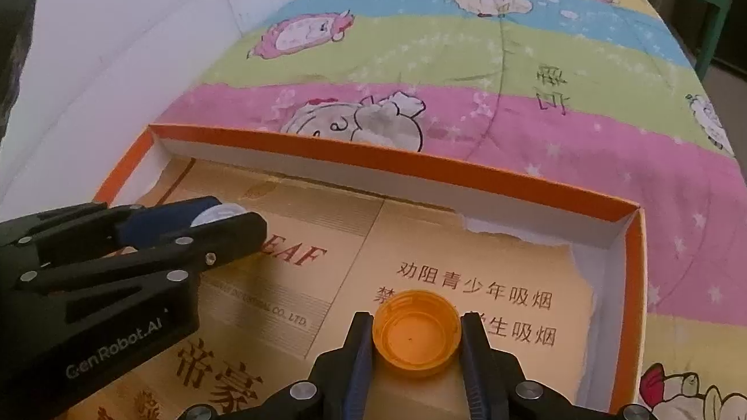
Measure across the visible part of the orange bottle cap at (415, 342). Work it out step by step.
Physical size ≈ 3.2 cm
Opposite edges: (413, 378), (420, 289)
Size in the image = √((420 - 413)² + (378 - 289)²) = 89 px
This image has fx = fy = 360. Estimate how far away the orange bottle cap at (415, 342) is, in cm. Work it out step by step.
Depth = focal length · physical size / size in the image = 360 · 3.2 / 89 = 12.9 cm
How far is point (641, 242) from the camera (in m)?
0.11
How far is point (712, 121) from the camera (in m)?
0.20
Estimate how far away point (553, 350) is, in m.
0.12
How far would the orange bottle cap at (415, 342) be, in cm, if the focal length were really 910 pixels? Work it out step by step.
Depth = focal length · physical size / size in the image = 910 · 3.2 / 89 = 32.7 cm
